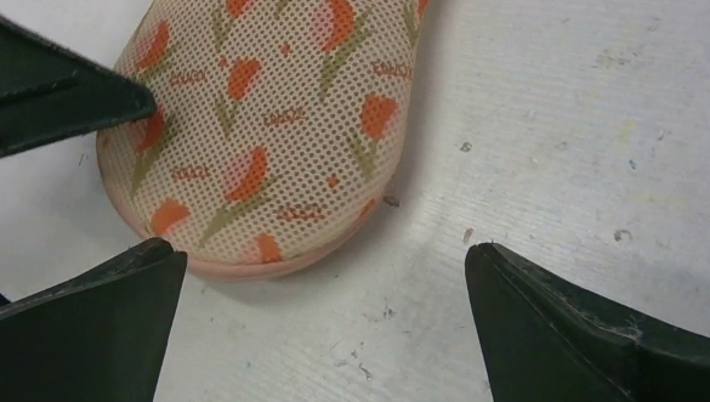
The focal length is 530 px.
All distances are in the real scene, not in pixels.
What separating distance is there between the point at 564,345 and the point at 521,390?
0.025 meters

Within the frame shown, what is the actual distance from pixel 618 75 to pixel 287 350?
0.663 ft

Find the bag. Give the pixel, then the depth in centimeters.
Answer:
(284, 77), 25.8 centimeters

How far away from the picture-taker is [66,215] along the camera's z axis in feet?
1.162

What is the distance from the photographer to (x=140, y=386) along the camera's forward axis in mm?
118

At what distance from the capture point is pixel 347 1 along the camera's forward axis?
254 mm

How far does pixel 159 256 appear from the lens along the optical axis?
131mm

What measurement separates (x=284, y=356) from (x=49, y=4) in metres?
0.380

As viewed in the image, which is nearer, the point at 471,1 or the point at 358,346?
the point at 358,346

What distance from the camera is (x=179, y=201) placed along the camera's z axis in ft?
0.854

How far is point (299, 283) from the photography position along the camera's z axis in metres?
0.271

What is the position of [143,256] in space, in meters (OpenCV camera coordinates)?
(-0.051, 0.013, 0.125)

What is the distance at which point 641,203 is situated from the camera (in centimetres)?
22.1

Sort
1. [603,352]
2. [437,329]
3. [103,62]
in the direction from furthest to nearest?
[103,62] → [437,329] → [603,352]

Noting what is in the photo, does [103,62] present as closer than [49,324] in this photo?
No

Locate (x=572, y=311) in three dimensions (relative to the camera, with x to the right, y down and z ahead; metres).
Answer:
(0.038, 0.019, 0.094)

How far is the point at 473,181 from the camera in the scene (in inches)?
9.87

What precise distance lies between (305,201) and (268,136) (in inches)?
1.51
